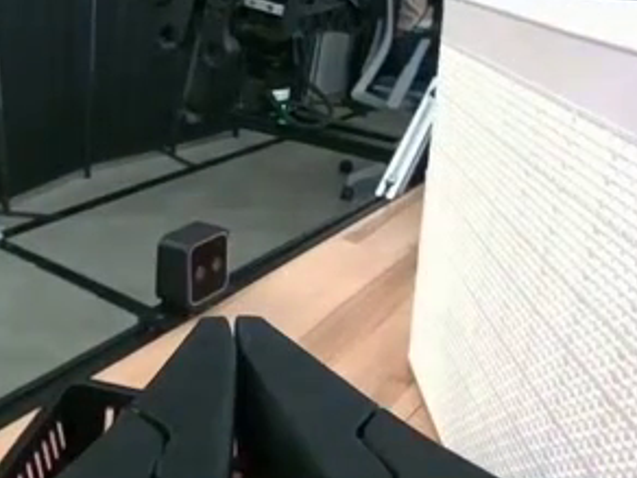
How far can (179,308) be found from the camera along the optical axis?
0.463m

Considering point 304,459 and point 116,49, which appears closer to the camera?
point 304,459

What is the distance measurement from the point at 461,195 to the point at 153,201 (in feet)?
8.274

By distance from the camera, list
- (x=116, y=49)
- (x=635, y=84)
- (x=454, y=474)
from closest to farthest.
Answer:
(x=454, y=474)
(x=635, y=84)
(x=116, y=49)

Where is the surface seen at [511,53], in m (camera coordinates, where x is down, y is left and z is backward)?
(-0.072, -0.072, -0.294)

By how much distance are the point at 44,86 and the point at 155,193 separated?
0.624 meters

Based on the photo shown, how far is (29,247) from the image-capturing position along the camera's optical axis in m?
2.272

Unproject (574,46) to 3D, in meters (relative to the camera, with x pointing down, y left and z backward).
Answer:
(-0.061, -0.079, -0.245)

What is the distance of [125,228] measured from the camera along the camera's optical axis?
2.515 meters

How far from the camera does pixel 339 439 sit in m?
0.072

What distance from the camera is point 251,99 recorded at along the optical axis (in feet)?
2.985

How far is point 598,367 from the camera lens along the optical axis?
236 millimetres

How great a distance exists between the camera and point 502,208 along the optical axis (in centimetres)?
31.0

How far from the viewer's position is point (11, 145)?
8.130 ft

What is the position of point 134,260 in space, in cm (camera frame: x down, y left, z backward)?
(7.1, 60.6, -227.9)

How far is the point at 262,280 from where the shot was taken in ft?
1.759

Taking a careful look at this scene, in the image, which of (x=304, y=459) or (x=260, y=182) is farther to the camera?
(x=260, y=182)

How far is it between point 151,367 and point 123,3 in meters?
2.619

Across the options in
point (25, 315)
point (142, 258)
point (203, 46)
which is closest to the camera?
point (203, 46)

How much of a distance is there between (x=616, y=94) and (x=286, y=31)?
57.2 cm

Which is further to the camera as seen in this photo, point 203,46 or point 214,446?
point 203,46

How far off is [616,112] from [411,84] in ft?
8.955

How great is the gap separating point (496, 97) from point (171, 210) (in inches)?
98.13
